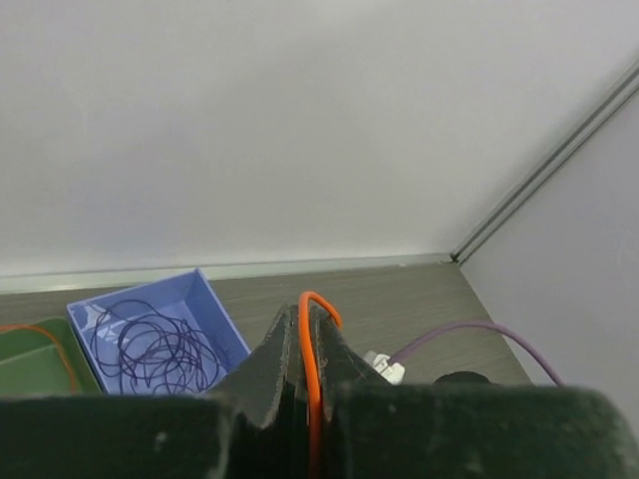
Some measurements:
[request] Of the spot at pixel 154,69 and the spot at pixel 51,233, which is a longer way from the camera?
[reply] the spot at pixel 51,233
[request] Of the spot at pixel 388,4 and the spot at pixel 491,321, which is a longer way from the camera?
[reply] the spot at pixel 491,321
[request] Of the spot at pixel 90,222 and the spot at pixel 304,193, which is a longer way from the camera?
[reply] the spot at pixel 304,193
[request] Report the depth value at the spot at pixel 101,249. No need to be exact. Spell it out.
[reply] sixty-three centimetres
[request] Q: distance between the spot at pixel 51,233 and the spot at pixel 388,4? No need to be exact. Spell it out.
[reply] forty-seven centimetres
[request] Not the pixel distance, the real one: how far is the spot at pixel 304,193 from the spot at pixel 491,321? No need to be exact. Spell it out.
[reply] forty-nine centimetres
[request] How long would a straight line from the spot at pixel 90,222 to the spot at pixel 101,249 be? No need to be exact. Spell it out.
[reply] six centimetres
